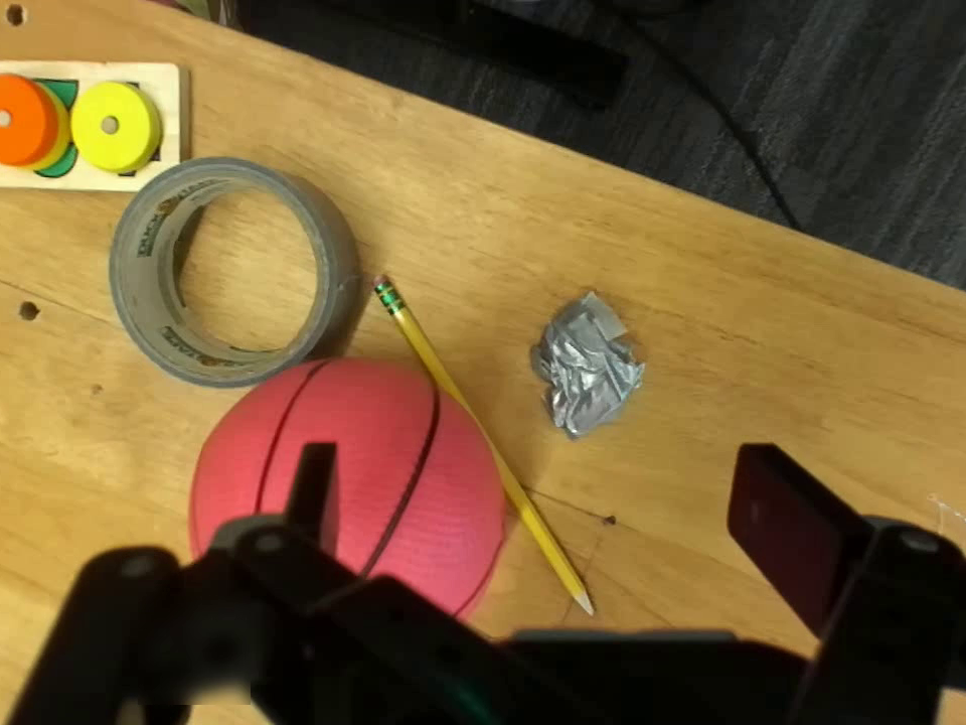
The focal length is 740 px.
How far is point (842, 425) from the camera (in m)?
0.315
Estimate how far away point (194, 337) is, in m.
0.327
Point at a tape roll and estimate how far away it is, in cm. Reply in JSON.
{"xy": [205, 360], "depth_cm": 30.9}
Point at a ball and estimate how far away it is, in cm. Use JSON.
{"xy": [420, 491], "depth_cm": 23.7}
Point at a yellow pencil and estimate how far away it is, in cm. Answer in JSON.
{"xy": [383, 288], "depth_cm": 32.2}
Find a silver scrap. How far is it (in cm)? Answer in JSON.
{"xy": [585, 364], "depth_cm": 30.3}
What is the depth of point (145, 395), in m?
0.353
